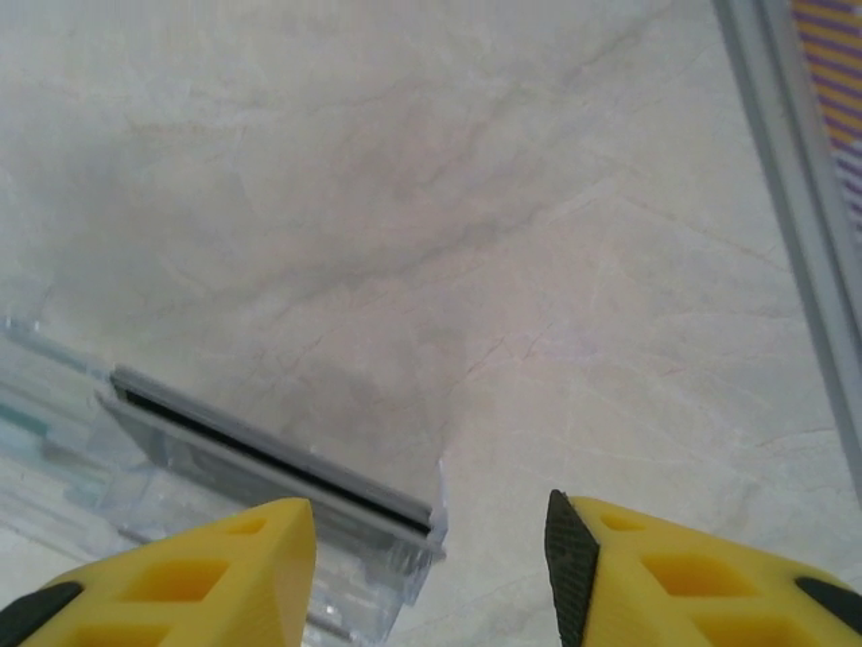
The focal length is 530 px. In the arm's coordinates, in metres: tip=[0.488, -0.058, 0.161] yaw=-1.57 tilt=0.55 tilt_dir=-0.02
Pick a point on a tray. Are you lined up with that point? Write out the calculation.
Tray: pixel (364, 580)
Going straight down, the gripper lands at: (427, 434)
Error right in the image ≈ -0.029 m
Error up in the image ≈ -0.064 m
Image right, in the arm's axes = (cos(yaw), sin(yaw)) = (cos(-1.57), sin(-1.57)) = (0.001, -1.000)
Image up, in the arm's axes = (-sin(yaw), cos(yaw)) = (1.000, 0.001)
Move = error right × image right + error up × image up = -0.029 × (0.001, -1.000) + (-0.064) × (1.000, 0.001) = (-0.064, 0.029) m
Goal = tip + move = (0.488, -0.058) + (-0.064, 0.029) = (0.424, -0.029) m
Distance to move = √((-0.064)² + 0.029²) = 0.070 m
Lined up (within 0.02 m)? 0.070 ≥ 0.02, so no
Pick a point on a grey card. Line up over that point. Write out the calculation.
Grey card: pixel (272, 458)
Going straight down, the gripper lands at: (427, 434)
Error right in the image ≈ -0.039 m
Error up in the image ≈ 0.006 m, after correcting for the viewing angle (in raw pixels, the point is below the landing spot)
Image right, in the arm's axes = (cos(yaw), sin(yaw)) = (cos(-1.57), sin(-1.57)) = (0.001, -1.000)
Image up, in the arm's axes = (-sin(yaw), cos(yaw)) = (1.000, 0.001)
Move = error right × image right + error up × image up = -0.039 × (0.001, -1.000) + 0.006 × (1.000, 0.001) = (0.006, 0.039) m
Goal = tip + move = (0.488, -0.058) + (0.006, 0.039) = (0.494, -0.019) m
Distance to move = √(0.006² + 0.039²) = 0.039 m
Lined up before moving (within 0.02 m)? 0.039 ≥ 0.02, so no
